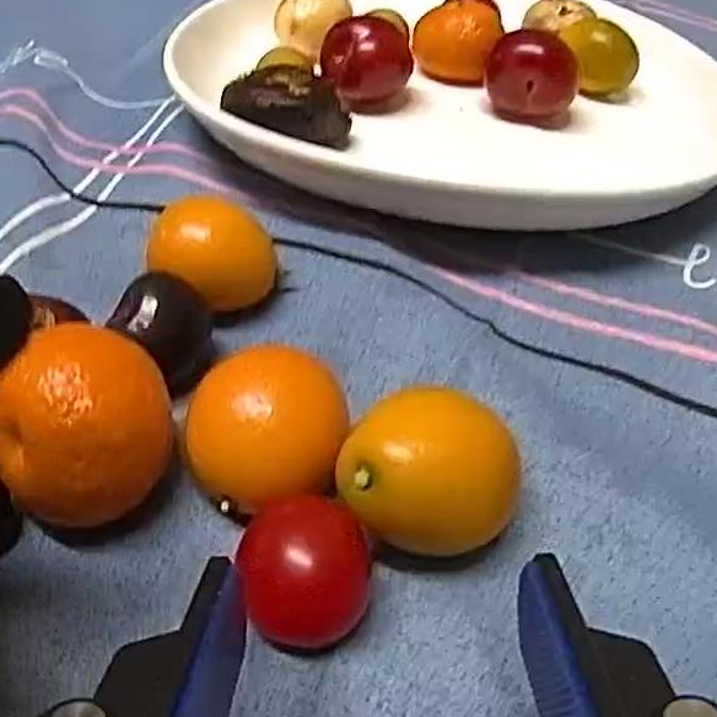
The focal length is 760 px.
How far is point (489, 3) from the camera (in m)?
0.348
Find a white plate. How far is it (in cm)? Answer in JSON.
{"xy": [632, 157], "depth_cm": 29.1}
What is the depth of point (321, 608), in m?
0.140
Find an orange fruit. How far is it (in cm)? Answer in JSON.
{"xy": [80, 411], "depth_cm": 14.8}
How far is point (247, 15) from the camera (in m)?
0.339
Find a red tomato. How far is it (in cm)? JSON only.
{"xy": [306, 550], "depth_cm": 14.3}
